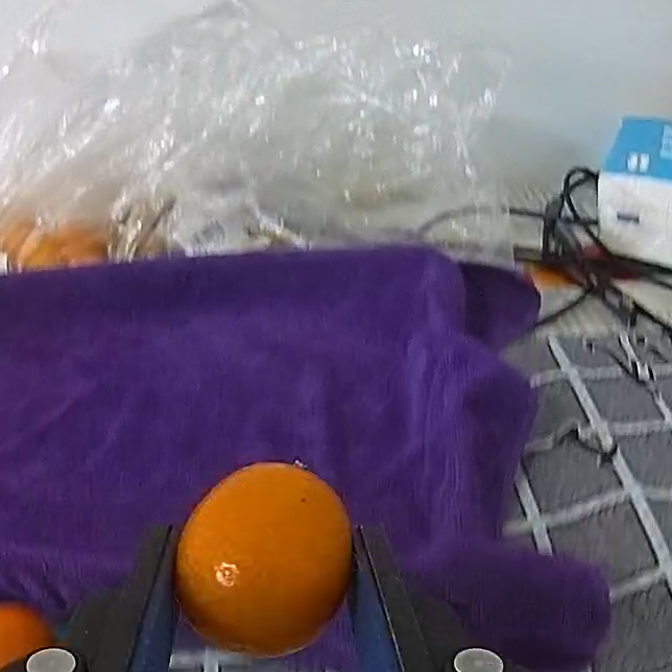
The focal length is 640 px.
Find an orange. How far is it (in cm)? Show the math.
Location: (265, 543)
Edges: (176, 558), (351, 558)
Size in pixels = 351 - 176 = 175 px
Real size: about 2.9 cm
Distance = focal length * real size / size in pixels = 640 * 2.9 / 175 = 10.6 cm
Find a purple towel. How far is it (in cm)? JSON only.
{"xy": [33, 420], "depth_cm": 32.4}
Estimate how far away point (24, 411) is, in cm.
33.3
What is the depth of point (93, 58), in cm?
42.3
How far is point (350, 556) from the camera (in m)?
0.108
